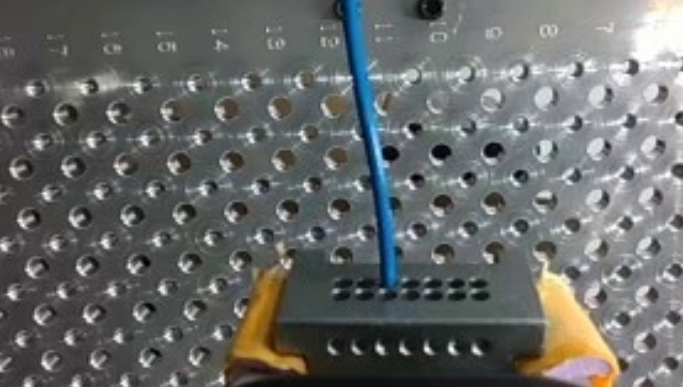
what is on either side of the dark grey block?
orange pieces
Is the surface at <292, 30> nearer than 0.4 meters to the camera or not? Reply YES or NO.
YES.
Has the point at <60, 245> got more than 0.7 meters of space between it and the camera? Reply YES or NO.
NO.
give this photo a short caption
blue cable over a perforated metal plate
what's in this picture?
a blue cable runs down to a dark grey block with rows of holes and orange pieces on its sides, in front of a metal plate full of holes.
